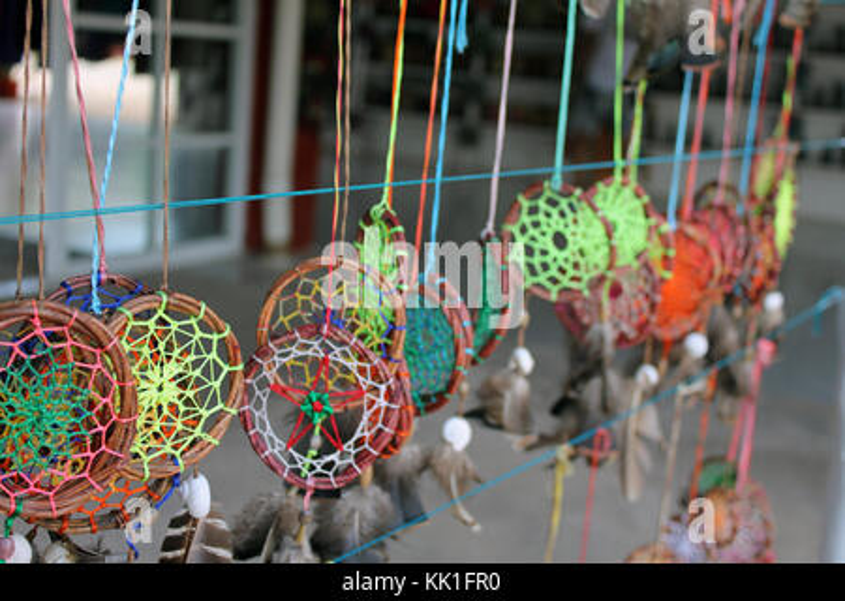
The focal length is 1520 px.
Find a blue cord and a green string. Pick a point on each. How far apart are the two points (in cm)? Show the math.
Blue cord: at (680, 151), depth: about 108.0 cm
Green string: at (637, 132), depth: about 99.7 cm
Difference across the image: about 4.3 cm
Depth difference = 108.0 - 99.7 = 8.3 cm
Total distance = sqrt(difference across the image^2 + depth difference^2) = sqrt(4.3^2 + 8.3^2) = 9.3 cm
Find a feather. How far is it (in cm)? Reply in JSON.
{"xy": [353, 524], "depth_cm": 83.9}
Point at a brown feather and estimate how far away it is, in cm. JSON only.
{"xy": [198, 539], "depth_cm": 76.3}
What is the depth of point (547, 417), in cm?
99.8
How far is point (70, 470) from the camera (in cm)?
68.4
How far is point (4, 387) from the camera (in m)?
0.67
